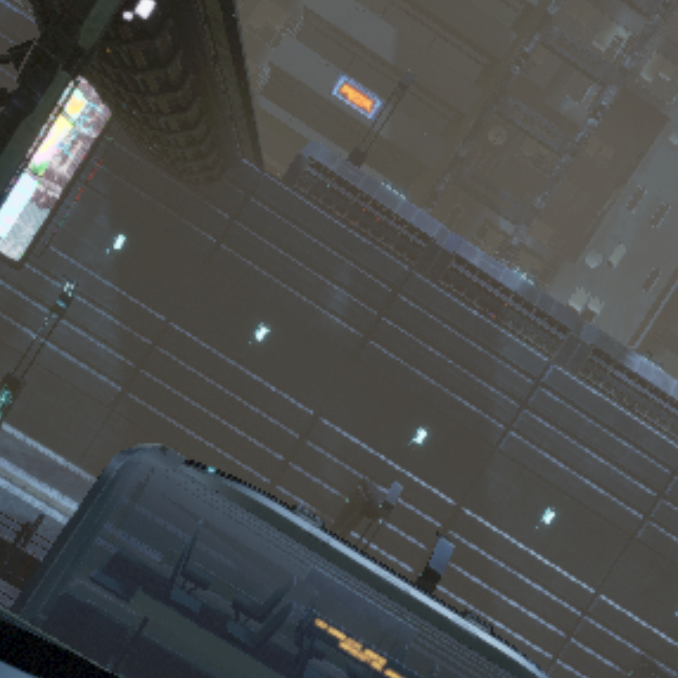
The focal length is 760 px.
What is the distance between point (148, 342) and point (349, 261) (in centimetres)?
744

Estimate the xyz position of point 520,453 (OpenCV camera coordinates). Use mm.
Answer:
(6417, 4181, 26493)

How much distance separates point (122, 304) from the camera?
26.1 meters

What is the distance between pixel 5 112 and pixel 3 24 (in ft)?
52.9

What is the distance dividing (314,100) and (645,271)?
19.0 metres

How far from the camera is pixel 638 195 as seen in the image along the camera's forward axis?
40300 mm

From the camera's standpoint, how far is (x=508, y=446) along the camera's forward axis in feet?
86.9

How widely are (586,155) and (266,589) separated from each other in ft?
105

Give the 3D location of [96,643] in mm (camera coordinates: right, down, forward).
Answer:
(-3670, 4635, 11064)

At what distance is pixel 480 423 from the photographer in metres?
26.5

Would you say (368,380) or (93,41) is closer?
(93,41)

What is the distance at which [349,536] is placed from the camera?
26.0 meters

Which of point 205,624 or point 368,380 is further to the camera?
point 368,380

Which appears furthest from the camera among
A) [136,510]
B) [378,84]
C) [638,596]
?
[378,84]

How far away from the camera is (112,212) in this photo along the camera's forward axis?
26.4 m

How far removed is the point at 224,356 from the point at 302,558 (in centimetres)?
758

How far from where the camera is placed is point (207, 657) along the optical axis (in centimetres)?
1102

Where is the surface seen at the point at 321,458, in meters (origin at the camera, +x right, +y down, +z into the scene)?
(-0.62, 4.29, 26.14)

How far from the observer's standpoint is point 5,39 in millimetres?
26312

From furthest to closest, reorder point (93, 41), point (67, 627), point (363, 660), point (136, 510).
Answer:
point (136, 510)
point (93, 41)
point (67, 627)
point (363, 660)

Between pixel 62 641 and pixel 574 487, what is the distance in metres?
19.9

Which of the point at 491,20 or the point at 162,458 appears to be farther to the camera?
the point at 491,20

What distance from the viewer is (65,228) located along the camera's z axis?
26.3m
